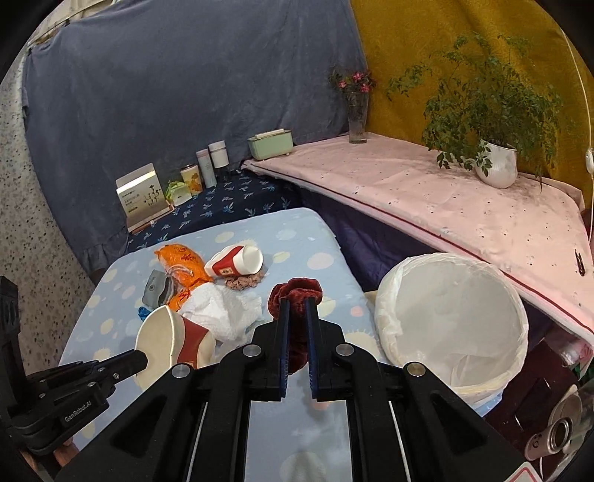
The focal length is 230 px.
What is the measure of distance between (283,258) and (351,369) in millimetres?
381

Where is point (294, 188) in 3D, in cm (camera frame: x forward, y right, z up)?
(94.0, -1.7, 25.2)

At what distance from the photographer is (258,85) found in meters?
0.915

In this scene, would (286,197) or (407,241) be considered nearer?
(407,241)

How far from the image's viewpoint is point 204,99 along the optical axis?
839 millimetres

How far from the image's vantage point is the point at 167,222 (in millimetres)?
783

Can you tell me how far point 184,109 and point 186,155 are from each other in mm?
231

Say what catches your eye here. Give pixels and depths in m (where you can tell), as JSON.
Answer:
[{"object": "potted plant", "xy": [498, 163]}, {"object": "flower vase", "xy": [358, 115], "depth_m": 1.043}, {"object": "pink-covered shelf", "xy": [426, 207], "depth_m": 0.446}, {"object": "dark red velvet scrunchie", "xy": [294, 292]}, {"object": "white-lined trash bin", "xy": [452, 315], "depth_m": 0.378}]

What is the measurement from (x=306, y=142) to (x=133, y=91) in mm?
977

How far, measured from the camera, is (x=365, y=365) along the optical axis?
67mm

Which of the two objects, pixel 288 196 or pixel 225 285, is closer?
pixel 225 285

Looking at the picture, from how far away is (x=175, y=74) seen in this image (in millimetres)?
697

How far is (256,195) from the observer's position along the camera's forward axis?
0.859 meters

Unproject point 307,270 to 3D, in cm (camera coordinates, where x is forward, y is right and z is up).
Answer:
(40.3, 1.6, -3.8)

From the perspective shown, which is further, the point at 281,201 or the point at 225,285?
the point at 281,201

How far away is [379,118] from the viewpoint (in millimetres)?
1074

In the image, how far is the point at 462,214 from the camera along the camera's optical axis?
1.360 ft

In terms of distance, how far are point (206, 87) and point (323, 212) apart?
809 millimetres
